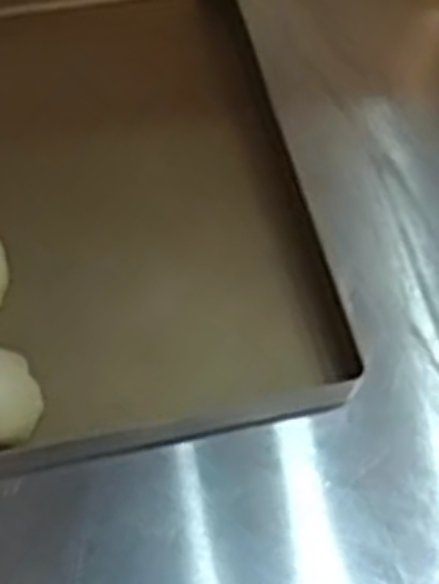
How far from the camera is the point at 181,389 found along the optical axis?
1.814ft

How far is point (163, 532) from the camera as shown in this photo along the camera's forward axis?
513 mm

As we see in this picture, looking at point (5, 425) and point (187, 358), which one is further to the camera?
point (187, 358)

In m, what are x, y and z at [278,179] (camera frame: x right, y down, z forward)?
(0.031, -0.058, 0.584)

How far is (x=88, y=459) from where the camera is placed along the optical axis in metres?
0.518

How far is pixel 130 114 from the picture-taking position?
0.608 m

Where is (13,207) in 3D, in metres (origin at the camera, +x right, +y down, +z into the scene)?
(-0.110, -0.045, 0.595)

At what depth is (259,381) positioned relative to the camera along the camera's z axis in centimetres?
54.3

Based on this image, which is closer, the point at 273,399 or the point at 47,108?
the point at 273,399

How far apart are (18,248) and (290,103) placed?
0.278 meters

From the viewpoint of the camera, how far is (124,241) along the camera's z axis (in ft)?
1.938

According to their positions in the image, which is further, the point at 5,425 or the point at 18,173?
the point at 18,173

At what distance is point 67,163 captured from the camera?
0.605 m

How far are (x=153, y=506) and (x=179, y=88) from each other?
0.750 feet

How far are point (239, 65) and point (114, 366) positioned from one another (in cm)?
17.8

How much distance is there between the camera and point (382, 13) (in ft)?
2.360

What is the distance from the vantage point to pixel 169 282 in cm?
58.0

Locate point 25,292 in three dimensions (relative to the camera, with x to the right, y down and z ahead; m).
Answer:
(-0.101, 0.000, 0.579)

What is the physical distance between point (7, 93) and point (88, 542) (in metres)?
0.255

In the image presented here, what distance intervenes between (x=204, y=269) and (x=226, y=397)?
0.242 ft

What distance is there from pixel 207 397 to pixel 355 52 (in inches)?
12.10
